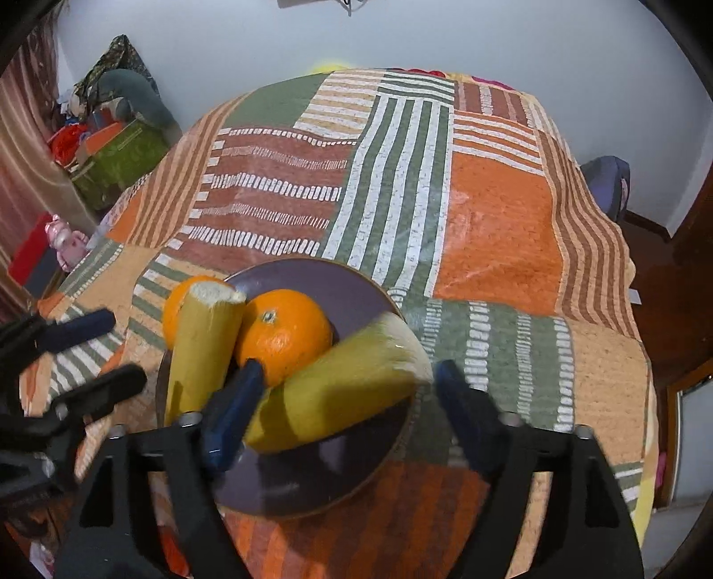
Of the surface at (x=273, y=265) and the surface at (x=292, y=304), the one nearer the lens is the surface at (x=292, y=304).
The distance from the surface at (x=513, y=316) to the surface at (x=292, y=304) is 6.0 inches.
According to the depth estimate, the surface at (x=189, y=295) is 5.0 inches from the camera.
